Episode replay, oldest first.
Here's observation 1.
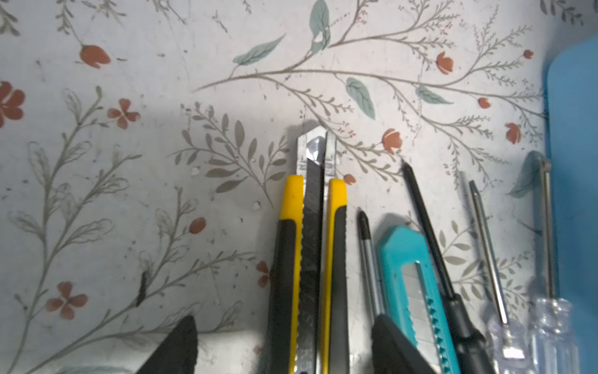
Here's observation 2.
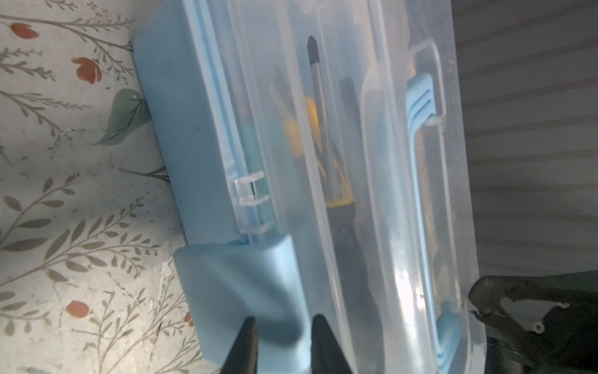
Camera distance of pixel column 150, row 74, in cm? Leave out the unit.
13.2
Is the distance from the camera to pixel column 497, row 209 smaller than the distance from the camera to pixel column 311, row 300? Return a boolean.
False
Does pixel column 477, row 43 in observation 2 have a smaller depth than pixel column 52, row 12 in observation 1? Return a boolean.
False
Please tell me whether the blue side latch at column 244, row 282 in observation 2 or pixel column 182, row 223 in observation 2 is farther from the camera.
pixel column 182, row 223 in observation 2
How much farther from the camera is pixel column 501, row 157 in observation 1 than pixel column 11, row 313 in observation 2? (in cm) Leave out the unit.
5.6
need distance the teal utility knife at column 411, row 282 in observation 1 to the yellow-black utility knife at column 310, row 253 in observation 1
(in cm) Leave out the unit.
5.3
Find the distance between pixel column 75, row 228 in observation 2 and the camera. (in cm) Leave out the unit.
11.9
